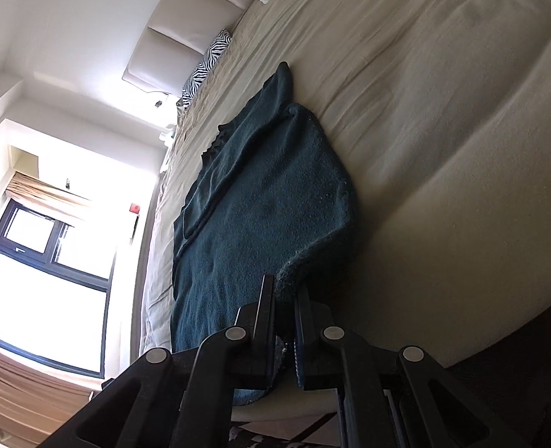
Comparing pixel [183, 8] with pixel [122, 138], the object at greater depth is pixel [122, 138].
Pixel [174, 252] sits 641 millimetres from the camera.
In the depth comparison of pixel [254, 328] and pixel [441, 182], the closer one is pixel [254, 328].
Seen from the camera, pixel [394, 203] lies at a depth of 184 millimetres.
Along the camera's viewing axis, pixel [159, 95] is 2025 millimetres out.
